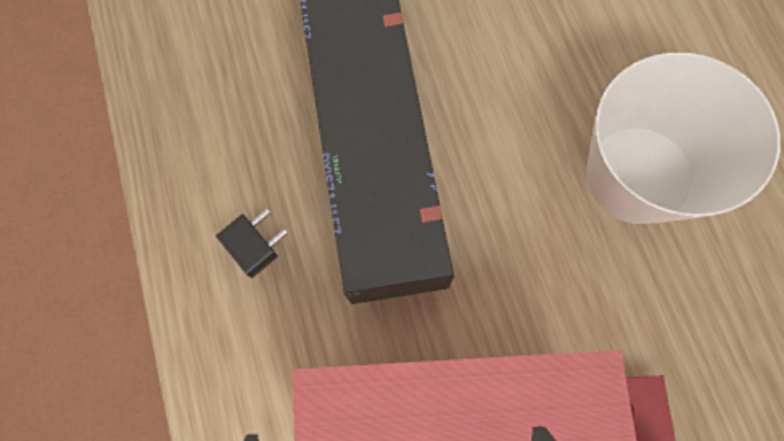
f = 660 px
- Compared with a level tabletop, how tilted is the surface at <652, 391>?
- 0 deg
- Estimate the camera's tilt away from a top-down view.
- 14 deg
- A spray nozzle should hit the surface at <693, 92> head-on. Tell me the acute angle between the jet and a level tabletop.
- 11 deg
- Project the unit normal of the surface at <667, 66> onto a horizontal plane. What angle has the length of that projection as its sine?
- 80 deg
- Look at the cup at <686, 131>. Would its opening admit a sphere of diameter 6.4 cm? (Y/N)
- Y
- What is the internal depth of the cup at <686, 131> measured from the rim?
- 7.7 cm
